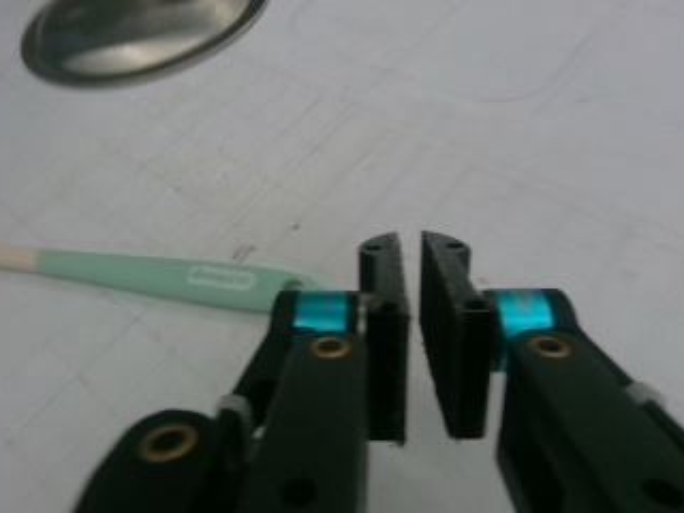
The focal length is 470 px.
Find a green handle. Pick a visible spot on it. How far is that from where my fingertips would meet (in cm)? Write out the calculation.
Where the fingertips would meet: pixel (397, 283), depth ≈ 11.2 cm
Green handle: pixel (229, 285), depth ≈ 15.2 cm
Forward = object depth − fingertip depth = 15.2 − 11.2 = 4.0 cm
Right of the fingertips ≈ -5.2 cm
Down from the fingertips ≈ 0.3 cm
Total distance = √(forward² + right² + down²) = √(4.0² + (-5.2)² + 0.3²) = 6.6 cm
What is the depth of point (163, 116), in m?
0.217
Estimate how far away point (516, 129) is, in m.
0.186
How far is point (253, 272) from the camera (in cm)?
15.4
